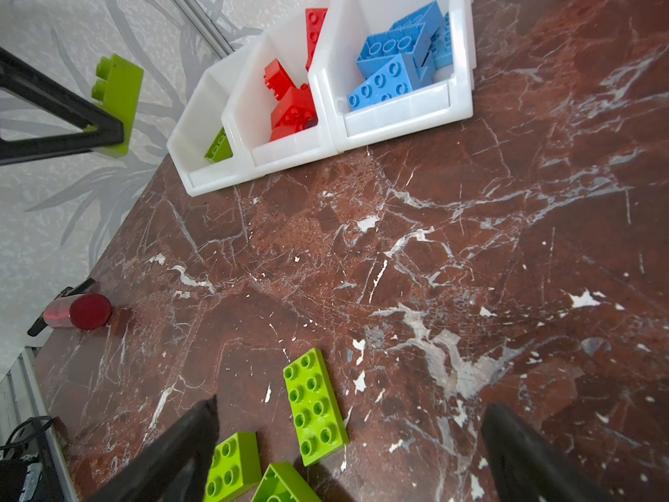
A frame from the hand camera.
Q1. Tell me the distance from the viewpoint to the spot at (442, 199). I need it in centimetres. Digits only.
A1. 22.4

Q2. Tell which is farther away: the spot at (108, 434) or the spot at (57, 78).
A2. spot at (57, 78)

Q3. Of the spot at (242, 87) and the spot at (668, 262), which is a longer way from the camera?
A3. spot at (242, 87)

